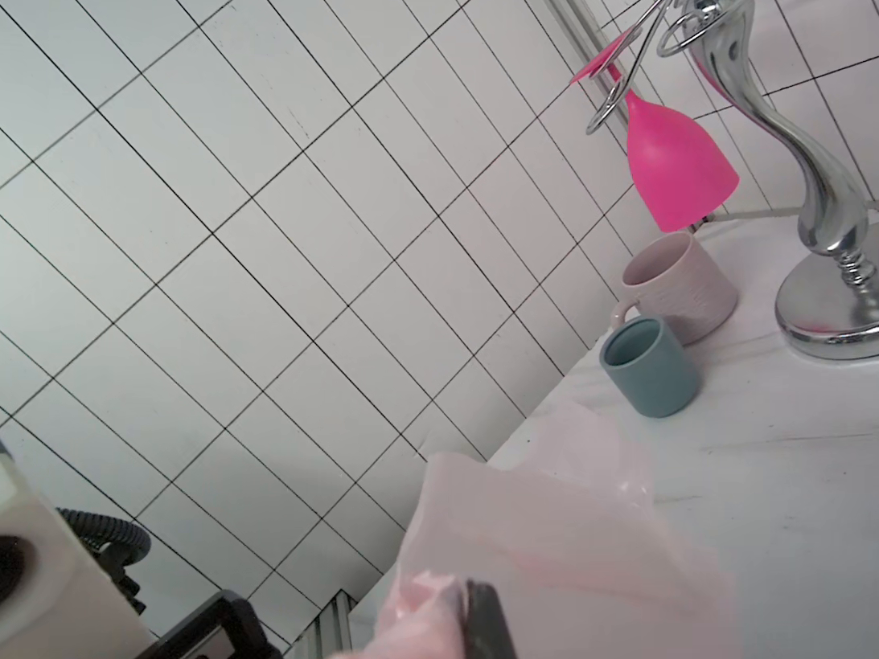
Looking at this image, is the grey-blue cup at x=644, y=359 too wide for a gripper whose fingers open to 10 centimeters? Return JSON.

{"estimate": false}

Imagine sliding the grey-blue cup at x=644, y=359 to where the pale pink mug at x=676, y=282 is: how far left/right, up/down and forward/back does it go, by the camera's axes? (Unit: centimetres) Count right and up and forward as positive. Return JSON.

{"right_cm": 5.3, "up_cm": 7.1, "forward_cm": 5.6}

